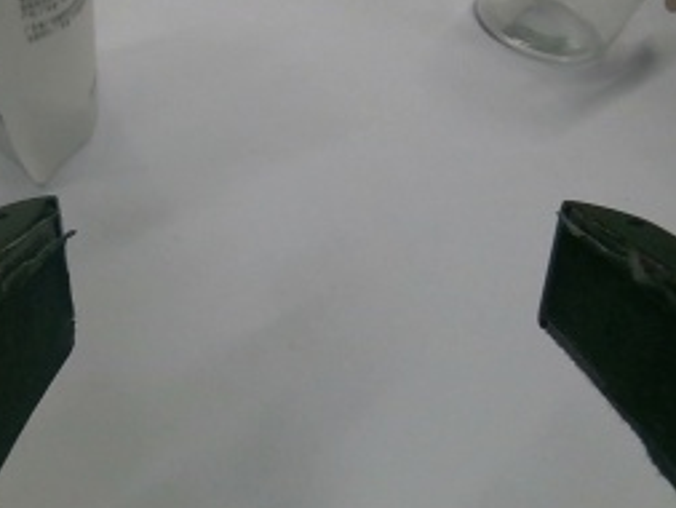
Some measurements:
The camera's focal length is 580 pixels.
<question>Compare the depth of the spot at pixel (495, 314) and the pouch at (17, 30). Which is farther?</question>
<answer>the spot at pixel (495, 314)</answer>
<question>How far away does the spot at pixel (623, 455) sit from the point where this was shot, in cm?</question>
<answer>19.8 centimetres</answer>
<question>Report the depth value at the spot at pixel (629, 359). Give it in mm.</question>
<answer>86 millimetres</answer>
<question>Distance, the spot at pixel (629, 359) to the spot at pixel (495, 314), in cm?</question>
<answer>13.5 centimetres</answer>
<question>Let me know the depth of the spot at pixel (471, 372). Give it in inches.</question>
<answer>8.0 inches</answer>
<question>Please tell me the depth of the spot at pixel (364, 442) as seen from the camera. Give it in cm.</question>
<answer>17.8 centimetres</answer>
